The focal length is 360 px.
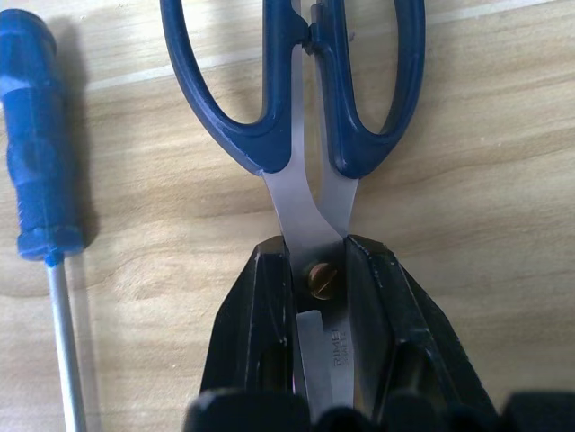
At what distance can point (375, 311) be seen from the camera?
0.071 metres

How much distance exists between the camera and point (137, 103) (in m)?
0.133

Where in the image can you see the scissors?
(305, 108)

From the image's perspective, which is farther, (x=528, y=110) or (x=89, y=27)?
(x=89, y=27)

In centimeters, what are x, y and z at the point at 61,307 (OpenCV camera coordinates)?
(-7.5, 3.0, 11.6)

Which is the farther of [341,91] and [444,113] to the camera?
[444,113]

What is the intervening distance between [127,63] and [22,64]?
33 millimetres

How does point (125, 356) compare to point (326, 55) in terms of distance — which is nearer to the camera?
point (326, 55)

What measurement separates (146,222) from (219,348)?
0.250ft

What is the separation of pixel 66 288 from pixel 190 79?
83mm

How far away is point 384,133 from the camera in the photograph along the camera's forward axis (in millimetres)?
107

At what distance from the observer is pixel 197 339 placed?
4.69 inches

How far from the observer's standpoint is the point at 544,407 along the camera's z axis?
5.1 centimetres

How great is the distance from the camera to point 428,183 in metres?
0.118

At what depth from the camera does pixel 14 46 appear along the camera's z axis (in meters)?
0.118

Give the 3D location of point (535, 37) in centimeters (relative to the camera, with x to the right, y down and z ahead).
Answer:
(8.4, -6.2, 11.9)

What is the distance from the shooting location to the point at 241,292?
7.4 centimetres

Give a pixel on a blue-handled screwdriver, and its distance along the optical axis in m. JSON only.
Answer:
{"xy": [40, 180], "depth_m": 0.114}

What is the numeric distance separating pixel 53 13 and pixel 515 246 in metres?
0.193
